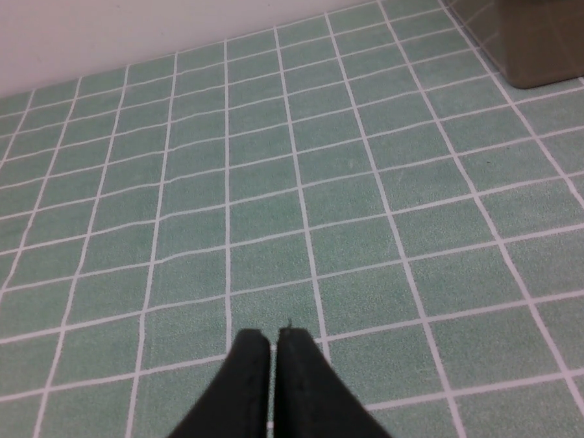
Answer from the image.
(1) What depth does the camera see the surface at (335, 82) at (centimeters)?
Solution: Close to 45.0 centimeters.
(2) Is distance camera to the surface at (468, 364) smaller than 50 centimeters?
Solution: Yes
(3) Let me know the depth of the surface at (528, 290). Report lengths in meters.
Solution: 0.282 meters.
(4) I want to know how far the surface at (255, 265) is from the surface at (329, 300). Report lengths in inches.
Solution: Roughly 2.0 inches.
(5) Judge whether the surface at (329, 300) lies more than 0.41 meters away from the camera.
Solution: No
